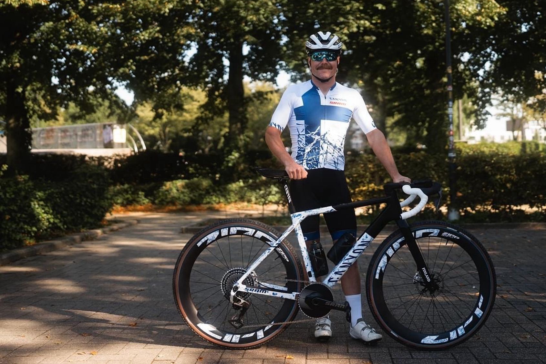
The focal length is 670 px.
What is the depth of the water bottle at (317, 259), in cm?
441.8
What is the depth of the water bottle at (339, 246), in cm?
438.3
